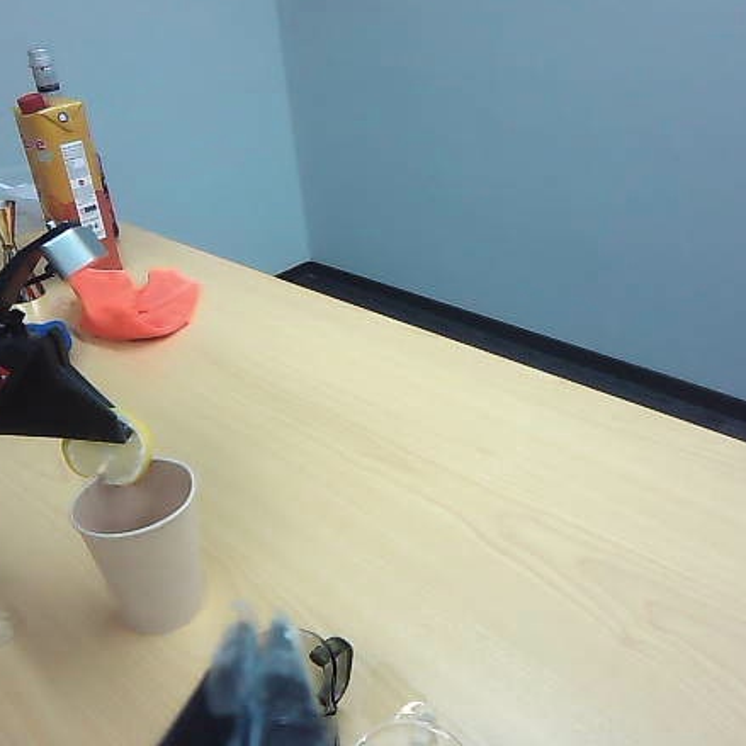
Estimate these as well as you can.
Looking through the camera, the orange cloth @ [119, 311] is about 85.7 cm away.
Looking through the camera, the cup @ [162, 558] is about 46.8 cm away.
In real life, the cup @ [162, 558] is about 9.6 cm long.
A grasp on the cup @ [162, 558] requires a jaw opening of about 6.2 cm.
